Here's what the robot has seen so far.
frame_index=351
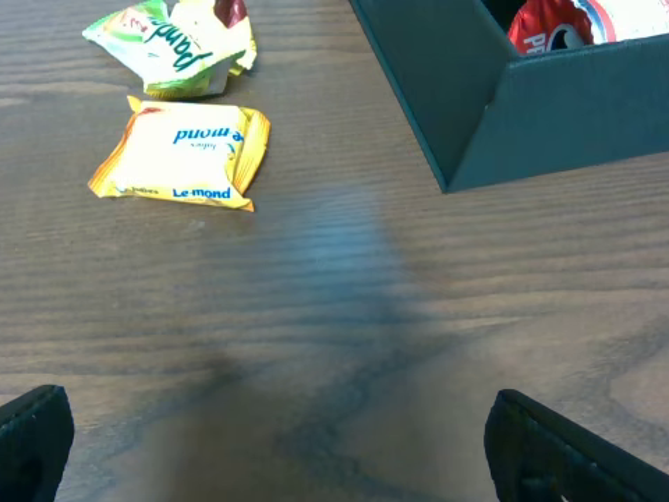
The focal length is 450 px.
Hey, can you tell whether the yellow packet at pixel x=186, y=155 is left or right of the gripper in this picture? left
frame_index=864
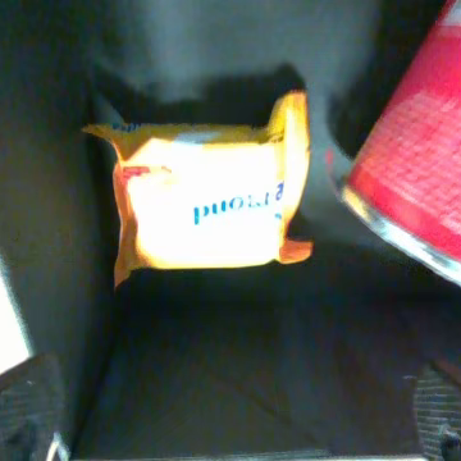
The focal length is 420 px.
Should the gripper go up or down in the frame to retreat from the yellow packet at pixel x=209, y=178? down
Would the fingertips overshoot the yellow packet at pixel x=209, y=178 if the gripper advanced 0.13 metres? Yes.
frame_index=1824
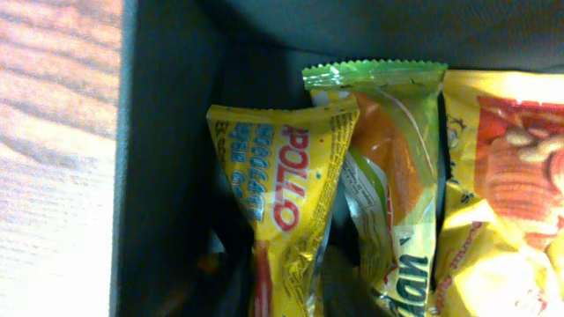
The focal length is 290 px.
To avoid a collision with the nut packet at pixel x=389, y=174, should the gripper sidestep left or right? left
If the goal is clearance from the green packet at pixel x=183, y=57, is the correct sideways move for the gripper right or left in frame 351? right
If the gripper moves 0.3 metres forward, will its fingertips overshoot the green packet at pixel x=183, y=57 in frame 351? Yes.
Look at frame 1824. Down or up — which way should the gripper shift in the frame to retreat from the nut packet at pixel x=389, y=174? down
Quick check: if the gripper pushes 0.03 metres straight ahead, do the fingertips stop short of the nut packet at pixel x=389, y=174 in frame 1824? No.
